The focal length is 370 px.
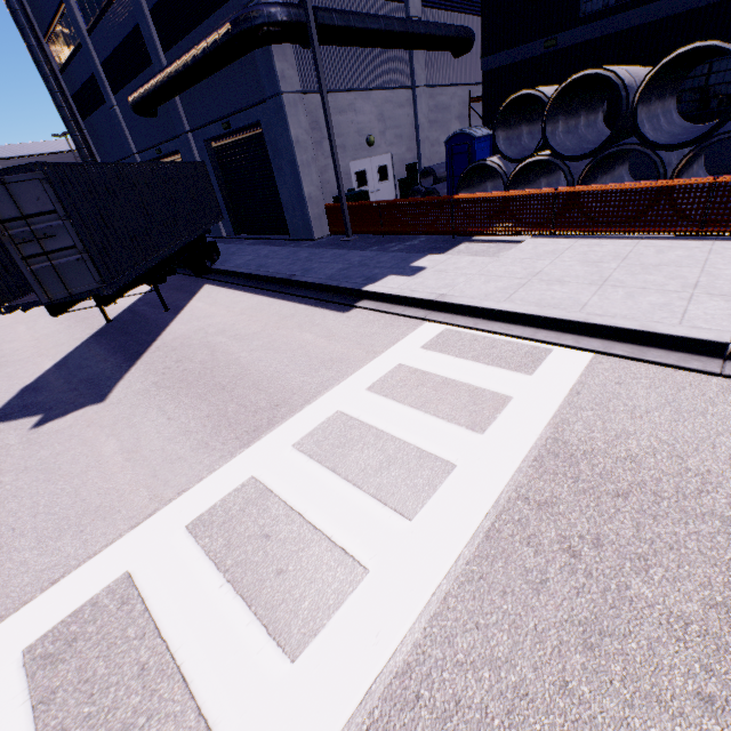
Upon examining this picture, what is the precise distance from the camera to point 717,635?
2.35 meters

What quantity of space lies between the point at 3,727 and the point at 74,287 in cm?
696

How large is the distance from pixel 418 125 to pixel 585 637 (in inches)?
829

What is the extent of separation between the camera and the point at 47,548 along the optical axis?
3855 millimetres

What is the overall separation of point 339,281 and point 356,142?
1017 centimetres

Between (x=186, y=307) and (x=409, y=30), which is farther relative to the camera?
(x=409, y=30)

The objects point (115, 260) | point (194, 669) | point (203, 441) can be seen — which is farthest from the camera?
point (115, 260)

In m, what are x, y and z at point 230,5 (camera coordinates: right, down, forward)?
(-4.72, -12.58, 12.76)

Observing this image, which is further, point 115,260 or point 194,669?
point 115,260

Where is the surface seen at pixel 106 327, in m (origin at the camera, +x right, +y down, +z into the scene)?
(-7.24, -1.07, 10.23)

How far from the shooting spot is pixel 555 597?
2682mm

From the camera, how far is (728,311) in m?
5.13

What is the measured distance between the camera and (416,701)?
231 centimetres

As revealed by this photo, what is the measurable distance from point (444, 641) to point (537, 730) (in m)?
0.65

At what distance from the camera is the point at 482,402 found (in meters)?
4.73

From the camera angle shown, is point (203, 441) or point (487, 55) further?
point (487, 55)

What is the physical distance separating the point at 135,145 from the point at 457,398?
91.1ft

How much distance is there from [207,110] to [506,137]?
42.7ft

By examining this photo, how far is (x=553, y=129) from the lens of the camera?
1057 cm

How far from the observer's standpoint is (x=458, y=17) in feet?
61.8

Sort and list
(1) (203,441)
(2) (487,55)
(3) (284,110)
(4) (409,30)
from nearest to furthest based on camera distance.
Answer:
(1) (203,441) < (3) (284,110) < (4) (409,30) < (2) (487,55)

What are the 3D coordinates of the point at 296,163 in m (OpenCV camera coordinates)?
(-2.64, -7.70, 13.95)

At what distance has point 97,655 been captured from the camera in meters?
2.87
